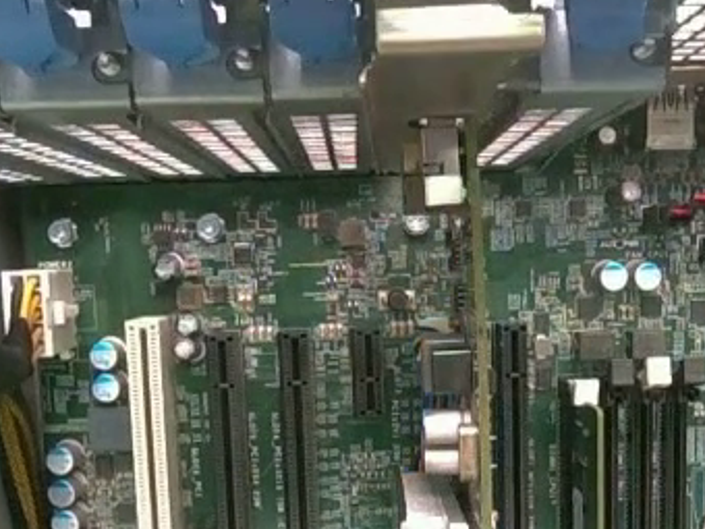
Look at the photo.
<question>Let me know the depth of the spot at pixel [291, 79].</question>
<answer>That's 12.8 cm.</answer>
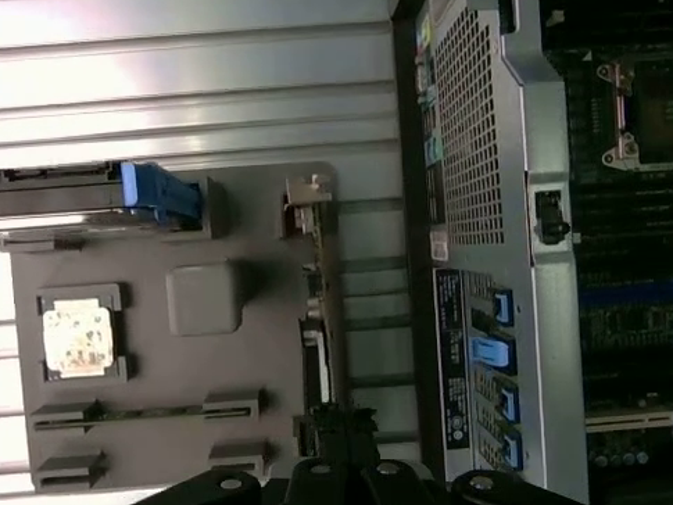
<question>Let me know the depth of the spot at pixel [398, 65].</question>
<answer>That's 35.5 cm.</answer>
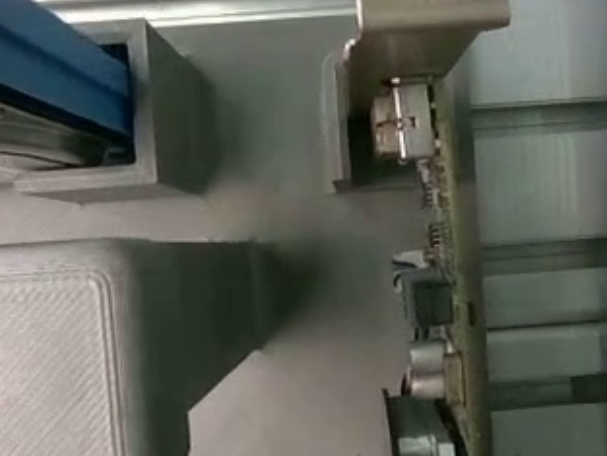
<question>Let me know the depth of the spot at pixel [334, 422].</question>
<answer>That's 21.7 cm.</answer>
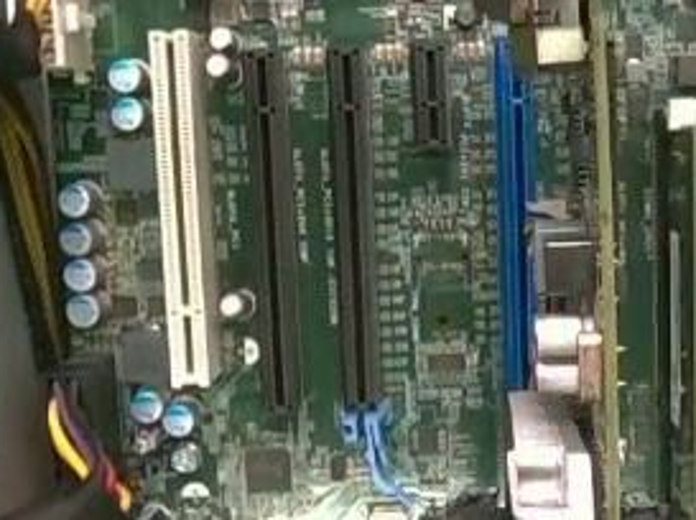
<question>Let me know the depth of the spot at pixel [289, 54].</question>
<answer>That's 25.3 cm.</answer>
